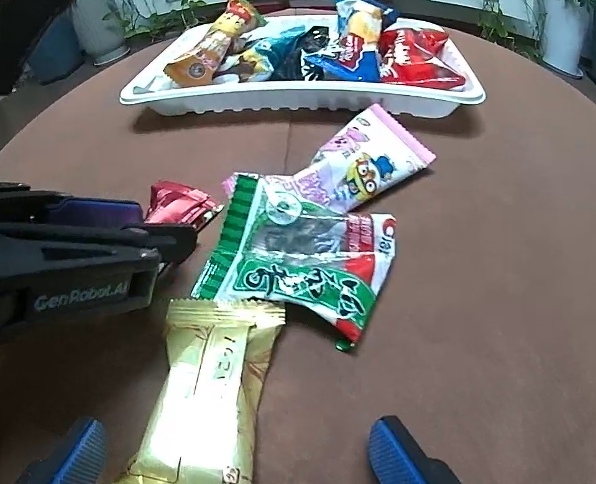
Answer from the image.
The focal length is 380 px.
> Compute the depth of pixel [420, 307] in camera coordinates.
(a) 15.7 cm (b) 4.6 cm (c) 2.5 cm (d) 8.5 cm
(a) 15.7 cm
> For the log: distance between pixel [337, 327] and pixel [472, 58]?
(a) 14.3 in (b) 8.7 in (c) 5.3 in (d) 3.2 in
(a) 14.3 in
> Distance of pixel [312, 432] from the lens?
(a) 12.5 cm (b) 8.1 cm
(a) 12.5 cm
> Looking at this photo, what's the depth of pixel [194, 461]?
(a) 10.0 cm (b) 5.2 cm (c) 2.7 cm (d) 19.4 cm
(a) 10.0 cm
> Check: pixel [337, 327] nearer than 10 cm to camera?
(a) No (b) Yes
(a) No
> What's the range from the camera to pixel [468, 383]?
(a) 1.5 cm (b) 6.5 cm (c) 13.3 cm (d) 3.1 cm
(c) 13.3 cm
